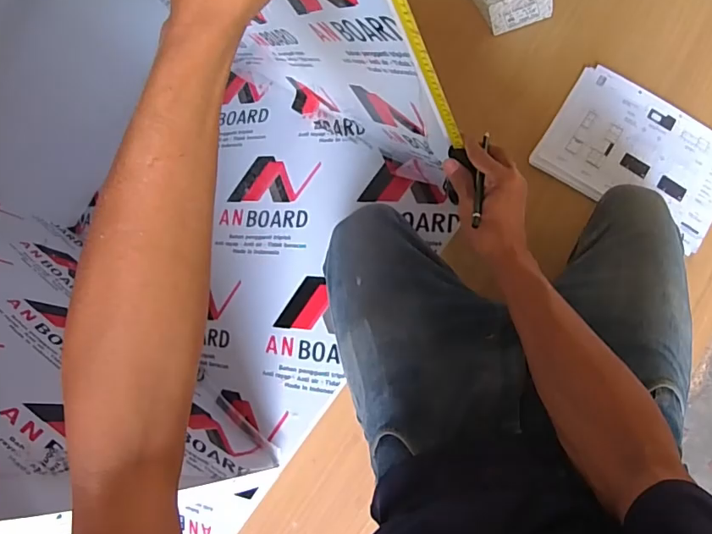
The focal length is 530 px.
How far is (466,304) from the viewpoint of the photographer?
1.795 feet

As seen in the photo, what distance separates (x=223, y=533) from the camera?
0.763 meters

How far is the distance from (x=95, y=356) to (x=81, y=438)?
0.045m

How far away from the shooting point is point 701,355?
64.2 cm

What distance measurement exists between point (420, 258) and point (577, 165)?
338 millimetres

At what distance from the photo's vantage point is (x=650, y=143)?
72.0cm

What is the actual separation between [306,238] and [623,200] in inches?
18.49

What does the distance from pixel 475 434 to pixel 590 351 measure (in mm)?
138

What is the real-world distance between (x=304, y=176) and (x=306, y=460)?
1.529 ft

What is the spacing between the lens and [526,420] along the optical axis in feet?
1.543

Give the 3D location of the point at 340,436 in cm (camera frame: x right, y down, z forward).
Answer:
(-3.0, 27.6, 82.6)

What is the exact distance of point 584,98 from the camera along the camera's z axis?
775 mm

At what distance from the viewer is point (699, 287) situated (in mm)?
654

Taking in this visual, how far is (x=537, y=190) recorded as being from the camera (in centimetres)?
78.3

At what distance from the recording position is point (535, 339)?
0.450 m

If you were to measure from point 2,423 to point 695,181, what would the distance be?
959mm

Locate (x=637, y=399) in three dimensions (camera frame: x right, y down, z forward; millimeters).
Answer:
(218, 105, 358)

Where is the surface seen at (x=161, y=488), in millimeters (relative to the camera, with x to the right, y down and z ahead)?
(-108, 118, 252)
